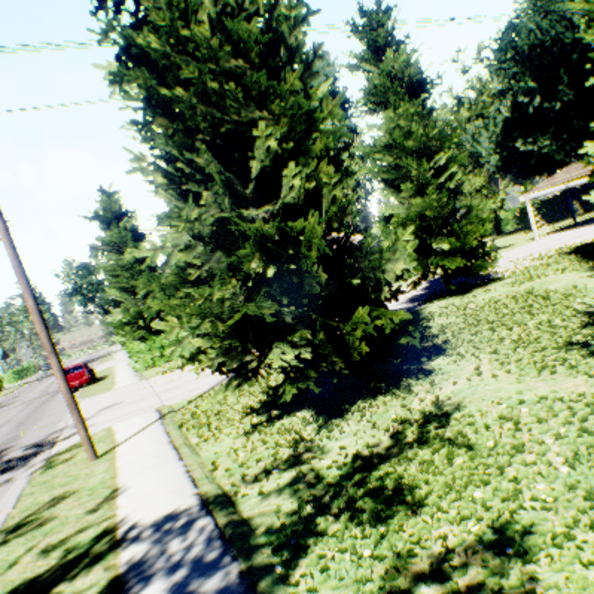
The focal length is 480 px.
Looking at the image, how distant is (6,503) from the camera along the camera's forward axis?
10.8 meters

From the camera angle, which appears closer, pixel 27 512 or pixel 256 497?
pixel 256 497

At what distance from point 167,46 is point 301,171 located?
8.79 feet

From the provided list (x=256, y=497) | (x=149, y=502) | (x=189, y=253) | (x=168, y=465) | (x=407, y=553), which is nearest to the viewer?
(x=407, y=553)

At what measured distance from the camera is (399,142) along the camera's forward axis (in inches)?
739

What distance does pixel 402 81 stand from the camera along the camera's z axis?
19.3 m

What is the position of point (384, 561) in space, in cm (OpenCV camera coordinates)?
(83, 247, 423)

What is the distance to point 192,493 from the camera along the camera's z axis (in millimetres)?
7354

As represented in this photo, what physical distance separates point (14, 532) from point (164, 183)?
21.2 ft

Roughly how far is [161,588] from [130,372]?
28742 mm

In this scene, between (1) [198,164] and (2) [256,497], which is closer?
(2) [256,497]

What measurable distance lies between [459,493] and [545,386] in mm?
3105

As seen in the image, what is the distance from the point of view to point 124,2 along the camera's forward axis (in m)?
10.1

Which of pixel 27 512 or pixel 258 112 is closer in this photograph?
pixel 258 112

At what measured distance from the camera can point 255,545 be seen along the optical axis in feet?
17.2

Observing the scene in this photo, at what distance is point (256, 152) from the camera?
8164 millimetres

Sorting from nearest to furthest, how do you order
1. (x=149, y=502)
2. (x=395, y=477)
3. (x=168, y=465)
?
1. (x=395, y=477)
2. (x=149, y=502)
3. (x=168, y=465)

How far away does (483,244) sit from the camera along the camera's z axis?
806 inches

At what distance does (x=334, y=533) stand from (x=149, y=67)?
759 centimetres

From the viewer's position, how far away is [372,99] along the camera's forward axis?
62.9 ft

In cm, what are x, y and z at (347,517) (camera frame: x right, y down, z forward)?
(58, 247, 518)

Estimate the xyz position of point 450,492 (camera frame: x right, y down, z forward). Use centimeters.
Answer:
(171, 216, 499)

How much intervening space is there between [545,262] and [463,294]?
4.99 meters
